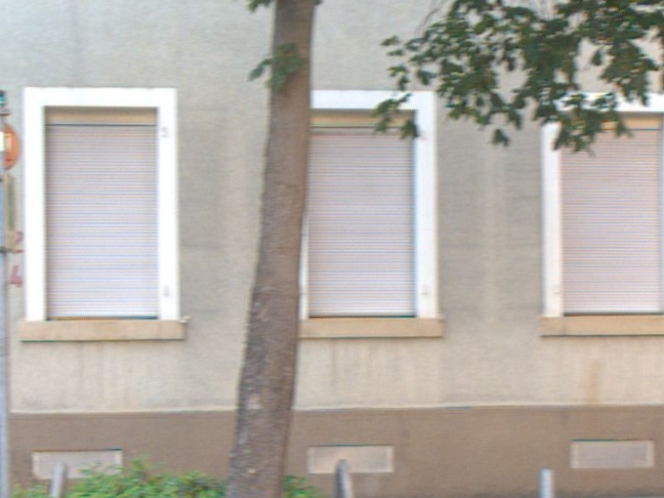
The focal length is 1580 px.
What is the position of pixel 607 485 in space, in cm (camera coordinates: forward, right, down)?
(1541, 271, 222)

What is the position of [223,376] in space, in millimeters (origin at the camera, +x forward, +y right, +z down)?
(15048, -1047, 1160)

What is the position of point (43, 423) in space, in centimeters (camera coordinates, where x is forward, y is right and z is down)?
(1471, -271, 156)

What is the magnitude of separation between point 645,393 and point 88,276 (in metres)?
5.58

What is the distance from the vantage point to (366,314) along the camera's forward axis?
1538 cm

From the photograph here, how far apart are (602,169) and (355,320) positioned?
292cm

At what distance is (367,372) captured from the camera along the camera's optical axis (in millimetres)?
15255

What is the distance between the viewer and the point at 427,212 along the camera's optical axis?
50.7ft

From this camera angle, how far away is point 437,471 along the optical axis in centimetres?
1522

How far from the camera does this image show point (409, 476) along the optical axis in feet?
49.9

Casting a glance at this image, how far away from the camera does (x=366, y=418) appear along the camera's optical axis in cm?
1516

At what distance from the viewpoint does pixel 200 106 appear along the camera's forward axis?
15.2 m

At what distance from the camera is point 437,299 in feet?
50.5

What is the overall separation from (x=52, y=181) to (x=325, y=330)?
2.95 meters

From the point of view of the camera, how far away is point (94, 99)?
1507 centimetres

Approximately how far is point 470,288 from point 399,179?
1.24 meters

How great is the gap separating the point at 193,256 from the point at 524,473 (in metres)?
3.79

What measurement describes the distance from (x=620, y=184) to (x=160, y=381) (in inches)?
195
